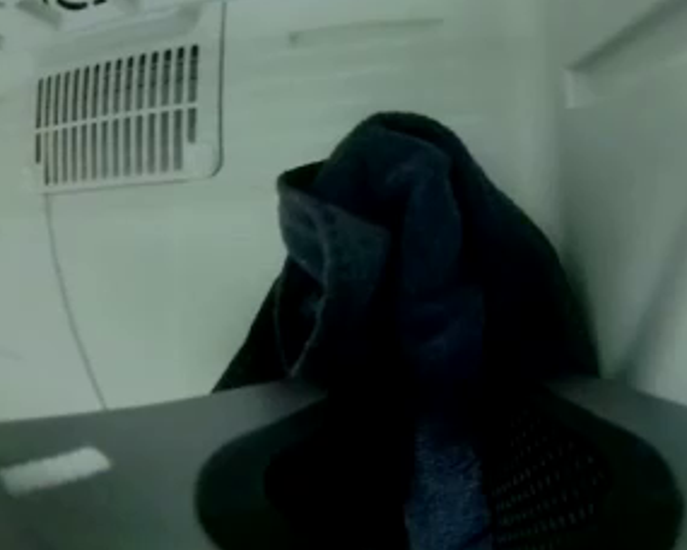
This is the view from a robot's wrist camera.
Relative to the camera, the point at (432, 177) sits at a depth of 3.8 inches.
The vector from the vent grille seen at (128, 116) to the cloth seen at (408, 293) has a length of 4.9 inches.
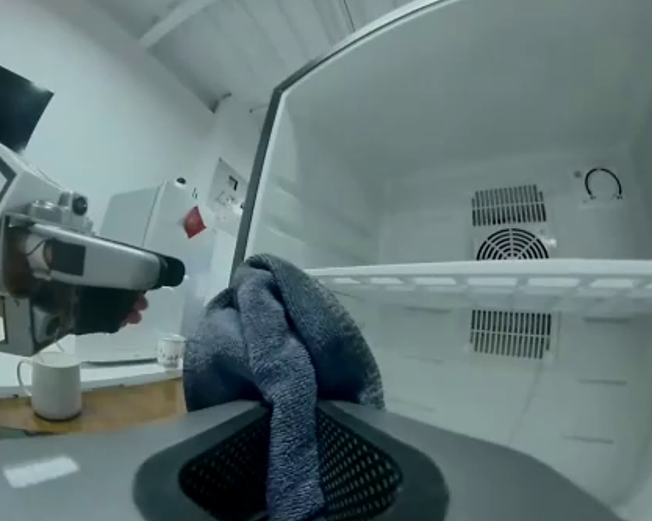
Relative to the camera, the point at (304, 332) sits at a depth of 3.9 inches.
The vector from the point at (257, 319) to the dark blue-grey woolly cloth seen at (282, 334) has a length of 0.5 inches.
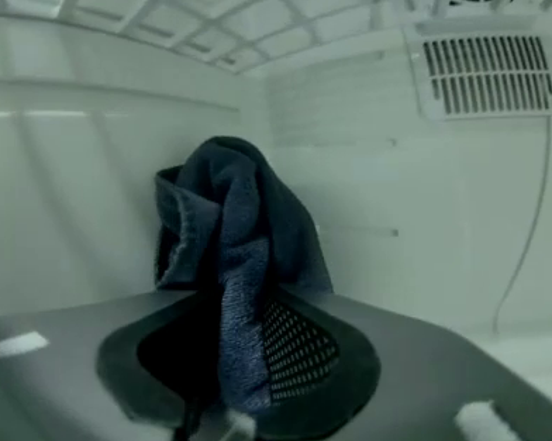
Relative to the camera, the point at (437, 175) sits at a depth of 4.8 inches.
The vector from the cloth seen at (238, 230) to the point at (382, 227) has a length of 4.0 inches.
